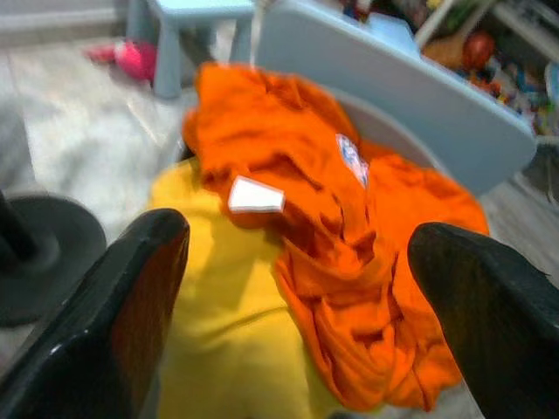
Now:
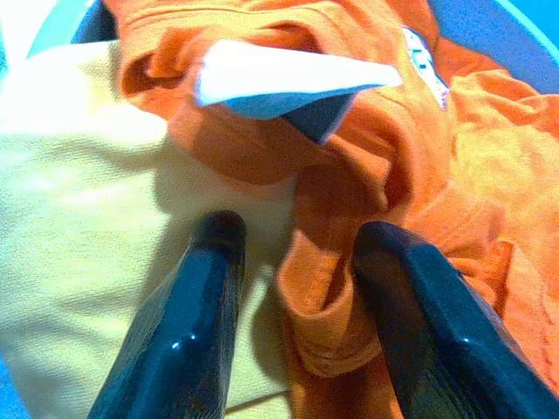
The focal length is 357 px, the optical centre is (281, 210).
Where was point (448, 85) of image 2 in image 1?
[369, 166]
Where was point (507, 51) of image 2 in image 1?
[399, 146]
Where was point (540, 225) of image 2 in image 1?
hidden
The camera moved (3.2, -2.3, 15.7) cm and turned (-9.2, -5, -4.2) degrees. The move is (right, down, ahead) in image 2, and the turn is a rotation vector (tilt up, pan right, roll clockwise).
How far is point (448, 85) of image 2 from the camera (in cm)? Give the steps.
Match in image 1: (369, 166)
Lens distortion: small
Corrected for the turn = (369, 166) rotated by (9.2, 5, 4.2) degrees = (412, 112)
Shift in x = 412 - 448 = -36 px
Pixels from centre = 412 - 281 = 131 px
Depth = (focal length * move right - pixels from centre * move ahead) / shift = (357 * 3.2 - 131 * 15.7) / (-36) = (1142.4 - 2056.7) / (-36) = -914.3 / (-36) = 25.4 cm
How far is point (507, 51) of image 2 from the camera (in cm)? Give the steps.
Match in image 1: (399, 146)
Lens distortion: small
Corrected for the turn = (399, 146) rotated by (9.2, 5, 4.2) degrees = (448, 92)
Shift in x = 448 - 507 = -59 px
Pixels from centre = 448 - 281 = 167 px
Depth = (focal length * move right - pixels from centre * move ahead) / shift = (357 * 3.2 - 167 * 15.7) / (-59) = (1142.4 - 2621.9) / (-59) = -1479.5 / (-59) = 25.1 cm
